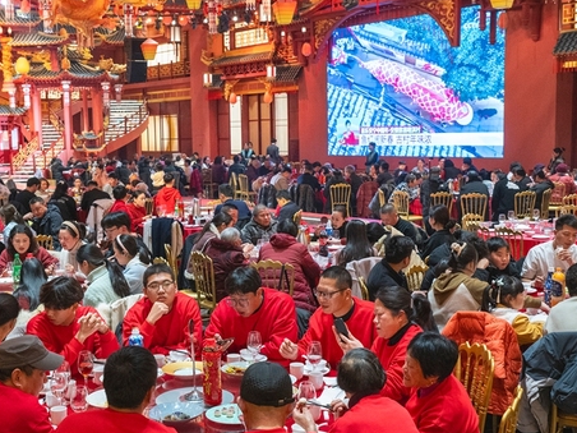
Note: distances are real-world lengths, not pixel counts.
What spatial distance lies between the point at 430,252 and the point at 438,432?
3.70m

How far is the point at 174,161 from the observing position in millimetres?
20410

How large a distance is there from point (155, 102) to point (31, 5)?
7.94 meters

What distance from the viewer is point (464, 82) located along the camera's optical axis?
15854mm

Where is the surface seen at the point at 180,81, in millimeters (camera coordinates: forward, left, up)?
(24229, 3366, 4219)

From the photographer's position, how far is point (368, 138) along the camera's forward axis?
18.2m

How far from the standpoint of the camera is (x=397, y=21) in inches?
670

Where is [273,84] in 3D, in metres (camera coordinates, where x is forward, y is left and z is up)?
(19.93, 0.38, 3.35)

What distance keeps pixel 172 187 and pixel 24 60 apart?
1451 cm

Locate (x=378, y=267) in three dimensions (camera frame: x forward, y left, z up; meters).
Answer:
(5.20, -0.59, -0.34)

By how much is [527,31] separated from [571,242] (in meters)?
9.47

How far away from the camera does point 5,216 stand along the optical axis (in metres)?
6.78

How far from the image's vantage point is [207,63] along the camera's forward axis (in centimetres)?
2210

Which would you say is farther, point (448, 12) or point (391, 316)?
point (448, 12)

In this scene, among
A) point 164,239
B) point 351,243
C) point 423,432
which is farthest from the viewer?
point 164,239

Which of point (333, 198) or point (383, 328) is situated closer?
point (383, 328)

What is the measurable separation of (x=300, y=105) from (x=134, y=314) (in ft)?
52.2

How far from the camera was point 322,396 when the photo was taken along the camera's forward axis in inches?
129

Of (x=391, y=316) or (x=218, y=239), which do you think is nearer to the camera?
(x=391, y=316)

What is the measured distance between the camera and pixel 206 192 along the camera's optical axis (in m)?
18.7

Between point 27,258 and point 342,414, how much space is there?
329 cm

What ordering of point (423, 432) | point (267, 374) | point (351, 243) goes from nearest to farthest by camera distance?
point (267, 374) < point (423, 432) < point (351, 243)

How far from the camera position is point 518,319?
4.46 metres
